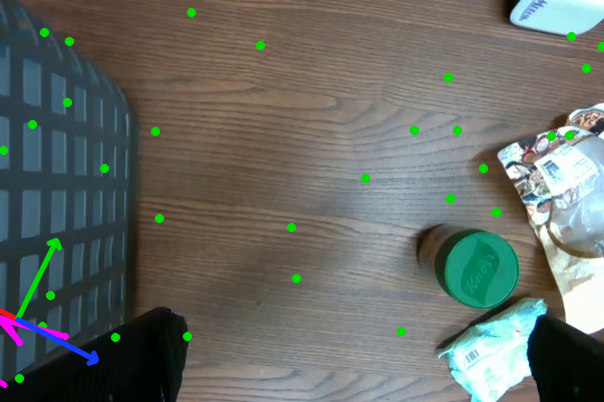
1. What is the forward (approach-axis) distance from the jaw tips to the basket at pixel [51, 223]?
113 mm
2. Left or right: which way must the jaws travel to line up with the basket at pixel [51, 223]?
Left
